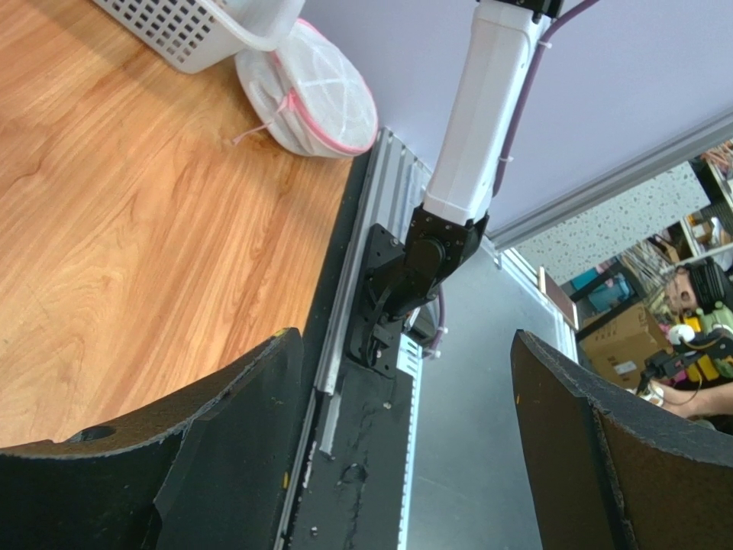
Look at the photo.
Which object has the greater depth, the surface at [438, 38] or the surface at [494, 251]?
The surface at [494, 251] is further.
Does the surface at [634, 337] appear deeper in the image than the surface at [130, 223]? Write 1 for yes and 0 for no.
1
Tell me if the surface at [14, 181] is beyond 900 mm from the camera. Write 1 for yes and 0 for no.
0
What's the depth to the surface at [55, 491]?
I'd say 49 mm.
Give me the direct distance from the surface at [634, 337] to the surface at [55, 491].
Around 3655 mm, point to point.
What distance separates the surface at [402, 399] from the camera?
The surface at [402, 399] sits about 547 mm away.
